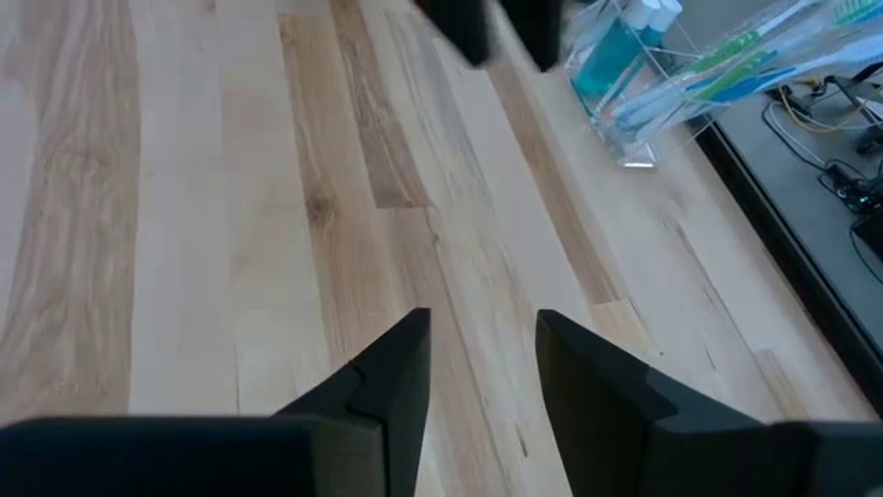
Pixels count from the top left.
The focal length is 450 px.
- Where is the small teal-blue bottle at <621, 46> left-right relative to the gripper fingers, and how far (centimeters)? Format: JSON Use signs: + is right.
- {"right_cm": 14.3}
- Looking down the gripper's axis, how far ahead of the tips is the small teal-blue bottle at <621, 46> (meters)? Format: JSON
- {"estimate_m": 0.326}
